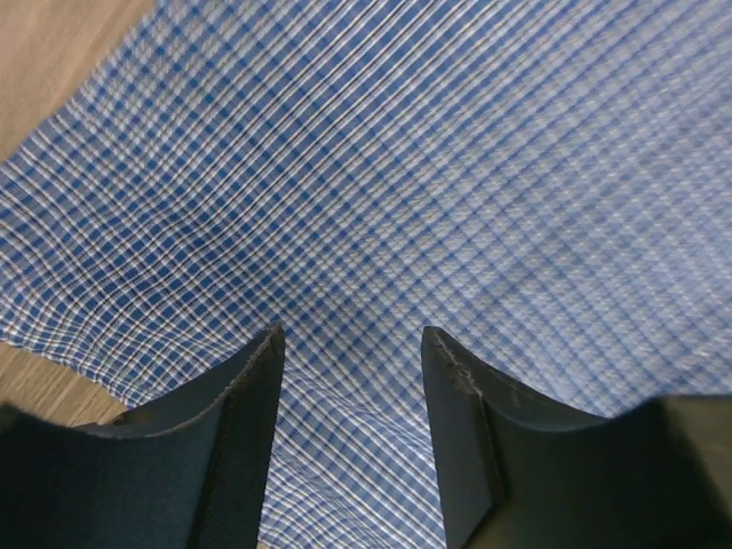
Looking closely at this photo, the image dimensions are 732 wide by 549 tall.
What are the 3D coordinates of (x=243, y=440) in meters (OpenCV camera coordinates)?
(-0.025, 0.032, 0.089)

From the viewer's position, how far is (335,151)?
174 mm

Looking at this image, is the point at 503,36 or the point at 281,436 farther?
the point at 281,436

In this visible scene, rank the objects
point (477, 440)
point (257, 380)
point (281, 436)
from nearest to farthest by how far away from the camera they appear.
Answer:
point (477, 440) → point (257, 380) → point (281, 436)

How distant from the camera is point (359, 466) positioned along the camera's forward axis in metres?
0.213

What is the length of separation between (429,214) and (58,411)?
7.54 inches

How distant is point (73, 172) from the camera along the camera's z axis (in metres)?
0.177

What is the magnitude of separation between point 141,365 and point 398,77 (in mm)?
164

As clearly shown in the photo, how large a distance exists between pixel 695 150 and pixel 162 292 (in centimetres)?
22.1

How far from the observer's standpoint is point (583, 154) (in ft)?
0.568

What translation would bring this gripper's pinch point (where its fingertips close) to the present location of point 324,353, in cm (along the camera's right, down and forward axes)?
(-1.5, 1.6, 4.8)

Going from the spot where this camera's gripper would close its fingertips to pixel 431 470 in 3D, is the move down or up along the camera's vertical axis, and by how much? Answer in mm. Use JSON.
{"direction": "down", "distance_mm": 74}

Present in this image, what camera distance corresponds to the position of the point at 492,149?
0.570 ft

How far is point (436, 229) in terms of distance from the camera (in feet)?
0.596

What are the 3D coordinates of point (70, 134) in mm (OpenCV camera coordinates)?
(-116, -56, 174)

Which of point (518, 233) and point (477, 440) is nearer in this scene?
point (477, 440)

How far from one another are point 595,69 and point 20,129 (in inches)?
8.72

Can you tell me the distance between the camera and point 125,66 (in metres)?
0.167

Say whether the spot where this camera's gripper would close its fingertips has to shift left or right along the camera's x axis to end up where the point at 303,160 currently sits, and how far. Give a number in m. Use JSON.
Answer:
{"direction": "left", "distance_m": 0.021}

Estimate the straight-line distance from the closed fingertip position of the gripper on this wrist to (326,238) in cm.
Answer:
5.0

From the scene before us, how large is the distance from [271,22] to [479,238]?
11.3 centimetres

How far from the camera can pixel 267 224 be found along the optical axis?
0.182 meters

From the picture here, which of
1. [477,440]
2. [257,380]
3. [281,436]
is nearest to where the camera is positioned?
[477,440]

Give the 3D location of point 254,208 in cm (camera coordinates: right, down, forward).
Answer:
(-4.5, -2.8, 18.1)

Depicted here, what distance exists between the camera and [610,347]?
195 millimetres

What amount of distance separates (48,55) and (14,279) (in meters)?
0.093

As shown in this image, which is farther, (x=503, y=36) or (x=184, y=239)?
(x=184, y=239)
